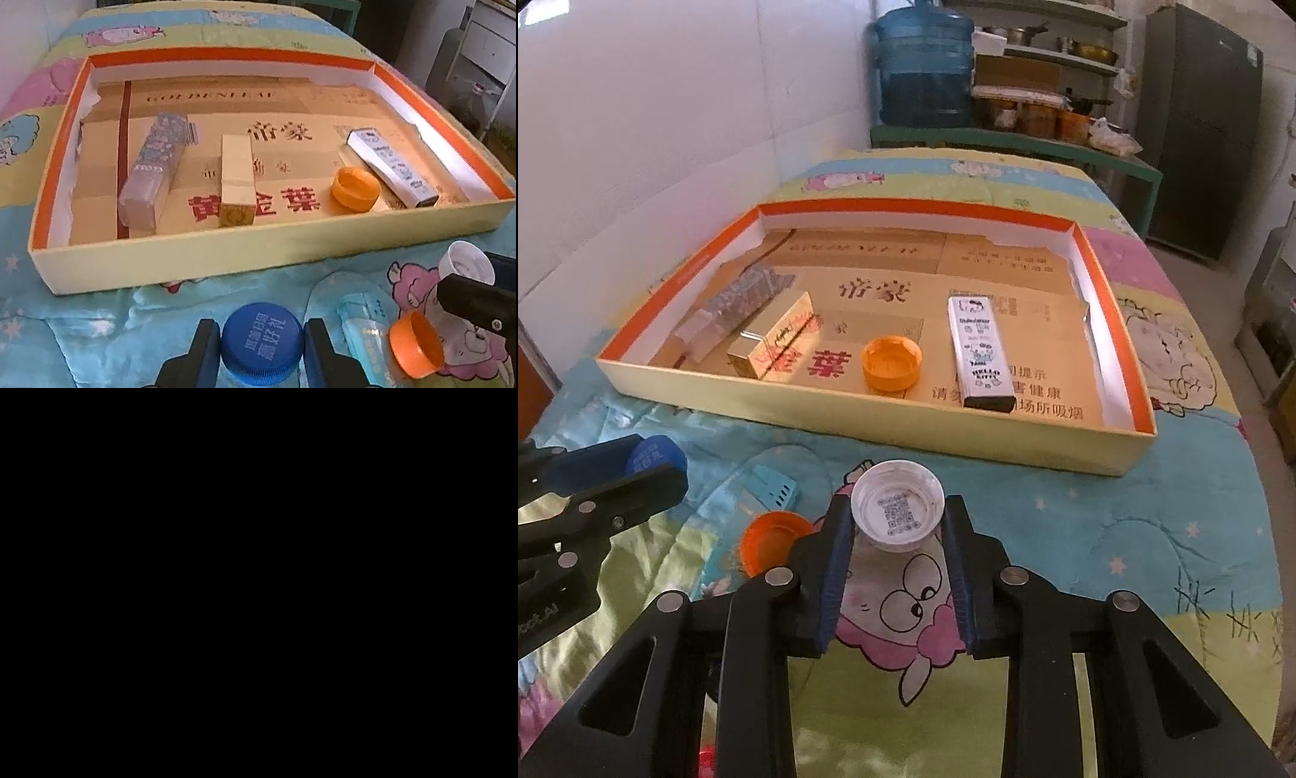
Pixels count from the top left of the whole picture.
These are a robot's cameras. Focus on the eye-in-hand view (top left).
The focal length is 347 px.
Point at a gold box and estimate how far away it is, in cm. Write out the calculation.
Pixel: (237, 178)
Edges: (219, 180), (253, 181)
Size in the image = √((253 - 219)² + (181 - 180)²) = 34 px
Actual size ≈ 1.8 cm
Distance from the camera = focal length · actual size / size in the image = 347 · 1.8 / 34 = 18.4 cm
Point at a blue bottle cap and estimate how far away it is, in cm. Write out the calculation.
Pixel: (261, 340)
Edges: (260, 386), (263, 302)
Size in the image = √((263 - 260)² + (386 - 302)²) = 84 px
Actual size ≈ 3.0 cm
Distance from the camera = focal length · actual size / size in the image = 347 · 3.0 / 84 = 12.4 cm
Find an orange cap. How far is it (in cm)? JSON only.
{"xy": [416, 345], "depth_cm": 13.0}
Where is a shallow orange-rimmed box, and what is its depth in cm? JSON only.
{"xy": [177, 266], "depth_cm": 14.5}
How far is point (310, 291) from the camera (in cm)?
16.4
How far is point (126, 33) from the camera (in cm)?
40.3
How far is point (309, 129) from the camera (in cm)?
25.3
